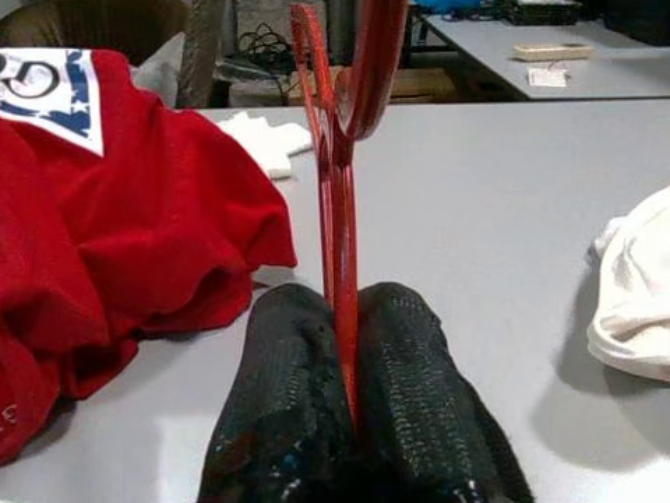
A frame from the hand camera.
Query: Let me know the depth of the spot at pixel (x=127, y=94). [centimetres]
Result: 34cm
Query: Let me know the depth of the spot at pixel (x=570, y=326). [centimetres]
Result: 34cm
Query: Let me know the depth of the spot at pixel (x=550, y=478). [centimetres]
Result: 25cm
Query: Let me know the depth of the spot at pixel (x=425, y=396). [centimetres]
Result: 6cm
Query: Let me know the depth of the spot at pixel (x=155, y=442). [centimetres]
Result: 26cm
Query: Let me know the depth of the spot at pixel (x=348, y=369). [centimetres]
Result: 8cm
